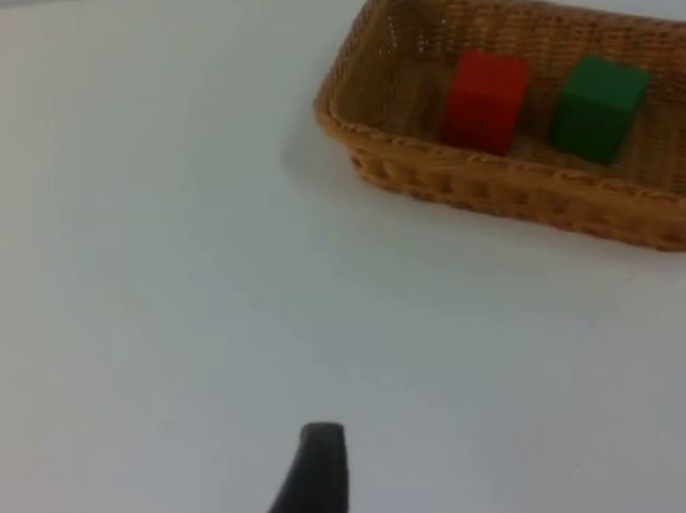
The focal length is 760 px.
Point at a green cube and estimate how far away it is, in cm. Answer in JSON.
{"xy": [602, 93], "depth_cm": 51.2}
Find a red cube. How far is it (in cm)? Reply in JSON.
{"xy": [489, 84], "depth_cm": 52.0}
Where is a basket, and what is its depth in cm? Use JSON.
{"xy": [378, 103], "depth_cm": 57.9}
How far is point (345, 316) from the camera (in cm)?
47.7
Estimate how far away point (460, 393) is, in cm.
43.9
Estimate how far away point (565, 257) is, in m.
0.50
